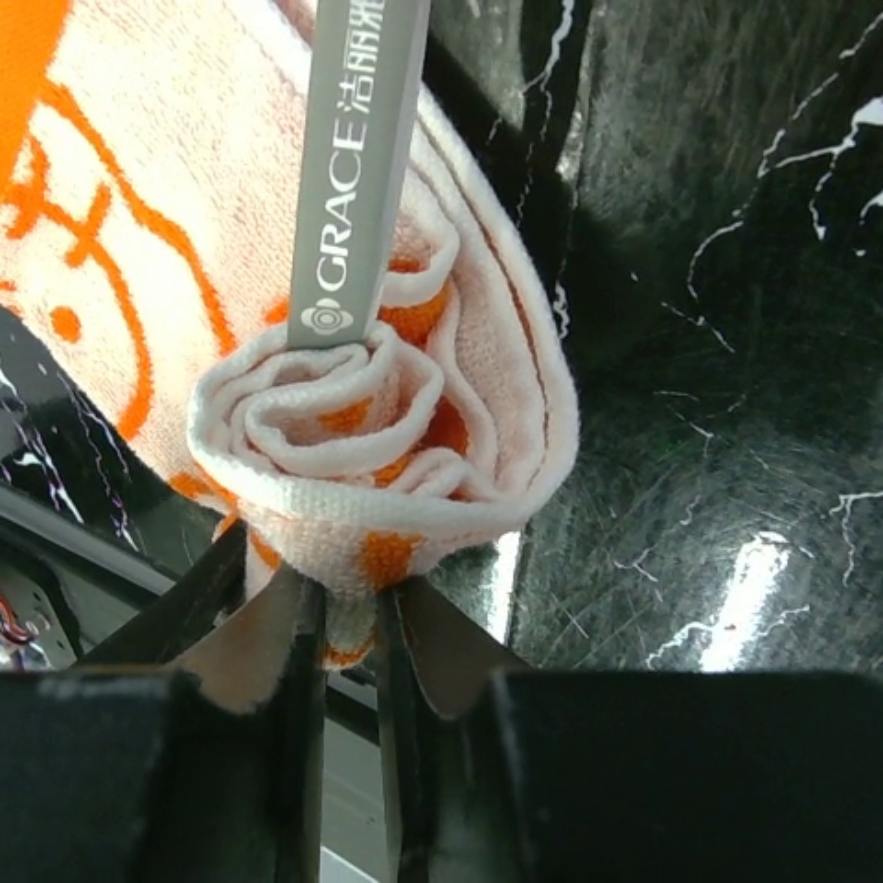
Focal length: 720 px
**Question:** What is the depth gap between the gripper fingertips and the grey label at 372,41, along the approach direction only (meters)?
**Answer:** It's 0.014 meters.

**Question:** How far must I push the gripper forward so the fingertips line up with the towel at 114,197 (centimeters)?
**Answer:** Roughly 6.1 centimeters ahead of the tips.

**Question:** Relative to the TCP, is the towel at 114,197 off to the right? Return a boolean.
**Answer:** false

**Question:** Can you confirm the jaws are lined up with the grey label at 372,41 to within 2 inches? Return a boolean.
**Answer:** false

